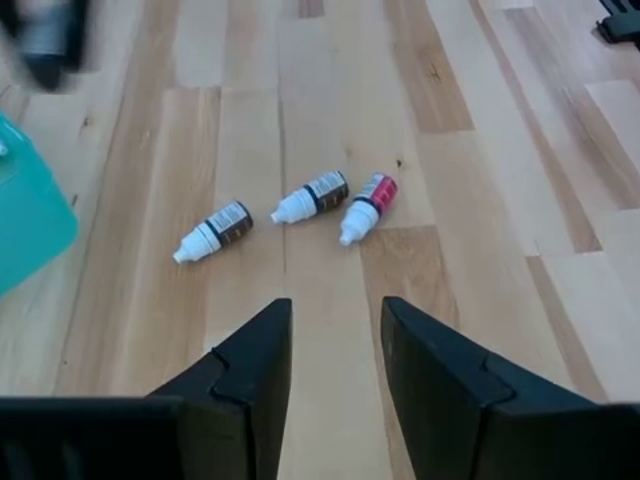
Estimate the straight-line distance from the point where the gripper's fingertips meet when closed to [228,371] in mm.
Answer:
47

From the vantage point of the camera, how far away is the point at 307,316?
9.01 inches

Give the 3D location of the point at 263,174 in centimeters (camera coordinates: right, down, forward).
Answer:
(-3.8, -4.3, 28.3)

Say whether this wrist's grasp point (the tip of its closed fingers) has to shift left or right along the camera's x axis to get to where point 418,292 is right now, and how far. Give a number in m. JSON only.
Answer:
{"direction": "right", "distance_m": 0.047}

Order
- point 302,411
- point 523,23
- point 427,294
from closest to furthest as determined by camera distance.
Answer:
point 302,411, point 427,294, point 523,23

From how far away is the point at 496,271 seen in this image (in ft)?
0.788

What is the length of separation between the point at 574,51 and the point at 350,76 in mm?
173

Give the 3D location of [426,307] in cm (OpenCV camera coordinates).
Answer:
(5.6, 3.6, 23.0)

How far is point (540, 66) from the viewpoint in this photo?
13.03 inches

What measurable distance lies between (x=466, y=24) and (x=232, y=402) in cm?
38.8

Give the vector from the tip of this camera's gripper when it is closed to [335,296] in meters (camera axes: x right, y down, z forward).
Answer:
(0.003, 0.011, 0.125)

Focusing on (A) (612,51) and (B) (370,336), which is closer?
(B) (370,336)

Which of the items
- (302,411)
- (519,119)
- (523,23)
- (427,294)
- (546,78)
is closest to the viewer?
(302,411)

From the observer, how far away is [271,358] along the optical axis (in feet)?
0.241

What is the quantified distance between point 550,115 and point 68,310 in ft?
1.086

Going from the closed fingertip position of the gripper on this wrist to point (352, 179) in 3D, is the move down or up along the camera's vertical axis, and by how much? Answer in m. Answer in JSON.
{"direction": "up", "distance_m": 0.059}

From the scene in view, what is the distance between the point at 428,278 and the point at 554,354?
7.0cm

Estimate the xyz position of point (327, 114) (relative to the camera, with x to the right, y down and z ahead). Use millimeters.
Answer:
(5, -90, 311)

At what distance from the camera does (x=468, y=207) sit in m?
0.264

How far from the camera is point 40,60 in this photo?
0.547ft

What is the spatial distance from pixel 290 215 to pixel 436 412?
0.607 ft

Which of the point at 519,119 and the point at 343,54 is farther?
the point at 343,54

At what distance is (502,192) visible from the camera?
0.882ft

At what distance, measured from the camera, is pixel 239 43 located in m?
0.362

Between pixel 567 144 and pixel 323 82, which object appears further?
pixel 323 82

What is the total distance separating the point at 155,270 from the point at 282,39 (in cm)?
22.7

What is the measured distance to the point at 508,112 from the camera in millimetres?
306
